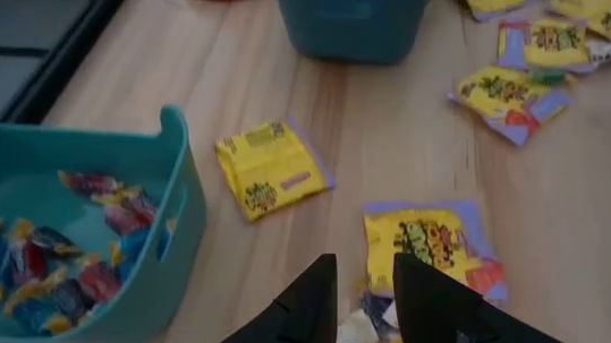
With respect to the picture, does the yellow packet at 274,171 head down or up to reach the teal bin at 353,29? up
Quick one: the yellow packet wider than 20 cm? no
